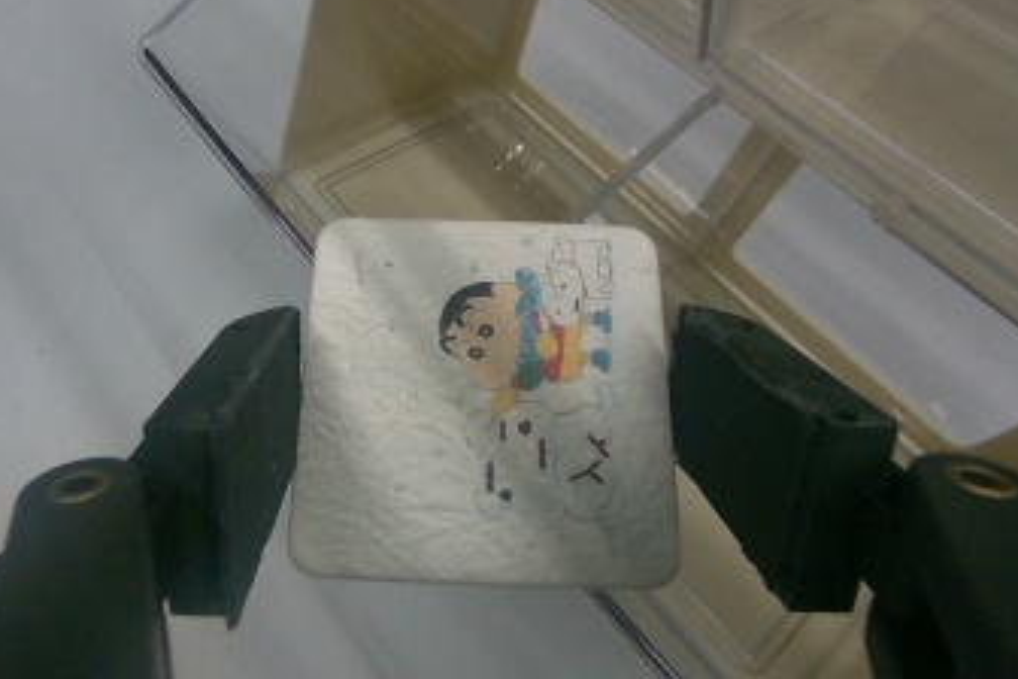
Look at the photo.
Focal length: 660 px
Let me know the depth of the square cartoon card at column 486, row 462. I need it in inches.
3.3
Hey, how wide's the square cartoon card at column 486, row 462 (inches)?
1.9
